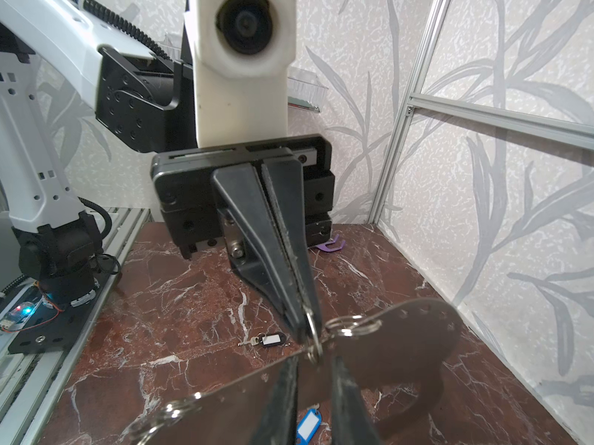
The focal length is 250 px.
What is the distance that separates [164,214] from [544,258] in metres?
0.61

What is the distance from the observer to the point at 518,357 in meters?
0.47

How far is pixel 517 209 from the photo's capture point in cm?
47.9

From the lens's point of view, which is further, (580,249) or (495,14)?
(495,14)

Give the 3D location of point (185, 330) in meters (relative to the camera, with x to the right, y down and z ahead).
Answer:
(-0.186, 0.170, 0.432)

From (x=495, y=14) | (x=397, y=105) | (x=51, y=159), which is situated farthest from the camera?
(x=397, y=105)

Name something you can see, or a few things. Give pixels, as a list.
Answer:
- keyring (271,340)

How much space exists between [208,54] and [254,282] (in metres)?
0.10

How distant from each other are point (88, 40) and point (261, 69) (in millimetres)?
190

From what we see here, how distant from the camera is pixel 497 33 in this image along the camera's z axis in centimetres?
51.8

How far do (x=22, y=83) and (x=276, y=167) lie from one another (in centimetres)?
38.2

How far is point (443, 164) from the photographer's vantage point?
2.123ft

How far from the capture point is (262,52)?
0.10 metres

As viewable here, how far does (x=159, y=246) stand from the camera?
1.992 feet

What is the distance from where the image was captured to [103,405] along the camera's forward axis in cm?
32.9

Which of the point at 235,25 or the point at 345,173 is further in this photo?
the point at 345,173

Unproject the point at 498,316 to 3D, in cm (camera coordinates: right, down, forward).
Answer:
(43.0, 18.7, 50.6)

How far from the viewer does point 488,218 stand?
53.3 centimetres
